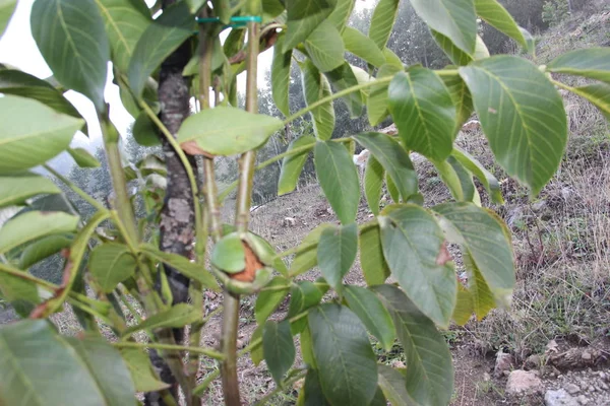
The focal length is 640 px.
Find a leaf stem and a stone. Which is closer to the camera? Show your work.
Leaf stem: at (171, 347), depth ≈ 59.2 cm
Stone: at (524, 383), depth ≈ 192.9 cm
Compare the depths: 59.2 < 192.9
Closer to the camera: leaf stem
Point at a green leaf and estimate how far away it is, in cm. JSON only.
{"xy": [519, 117], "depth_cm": 60.6}
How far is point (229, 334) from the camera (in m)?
0.67
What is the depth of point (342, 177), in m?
0.76
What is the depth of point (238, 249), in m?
0.60
